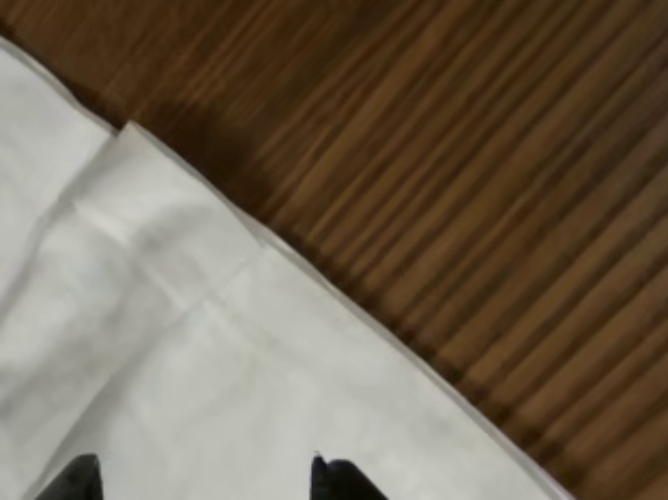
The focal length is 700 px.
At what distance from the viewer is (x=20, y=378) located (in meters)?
0.19

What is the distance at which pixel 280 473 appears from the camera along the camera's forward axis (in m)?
0.18

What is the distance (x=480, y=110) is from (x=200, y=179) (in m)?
0.07

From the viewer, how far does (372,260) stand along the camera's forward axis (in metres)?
0.17

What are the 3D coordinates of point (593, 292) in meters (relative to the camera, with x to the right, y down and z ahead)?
(0.058, 0.010, 0.169)

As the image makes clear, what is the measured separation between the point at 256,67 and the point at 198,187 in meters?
0.03

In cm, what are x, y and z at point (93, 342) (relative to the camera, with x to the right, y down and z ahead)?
(-6.6, 2.5, 18.4)

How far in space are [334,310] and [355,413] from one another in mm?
27

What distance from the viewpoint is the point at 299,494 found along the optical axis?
0.18 meters

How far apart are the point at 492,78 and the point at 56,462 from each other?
0.15 m

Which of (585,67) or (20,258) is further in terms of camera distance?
(20,258)

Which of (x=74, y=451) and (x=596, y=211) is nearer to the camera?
(x=596, y=211)

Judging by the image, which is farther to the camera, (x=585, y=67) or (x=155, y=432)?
(x=155, y=432)

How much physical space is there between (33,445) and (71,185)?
0.249 feet

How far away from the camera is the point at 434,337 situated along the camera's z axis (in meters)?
0.17

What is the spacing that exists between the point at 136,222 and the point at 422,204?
2.85 inches

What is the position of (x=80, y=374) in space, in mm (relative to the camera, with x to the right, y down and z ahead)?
(-70, 35, 185)

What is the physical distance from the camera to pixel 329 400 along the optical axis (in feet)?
0.58

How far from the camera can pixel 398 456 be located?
178 mm

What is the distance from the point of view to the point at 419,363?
0.574 ft

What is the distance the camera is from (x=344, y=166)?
17.0cm
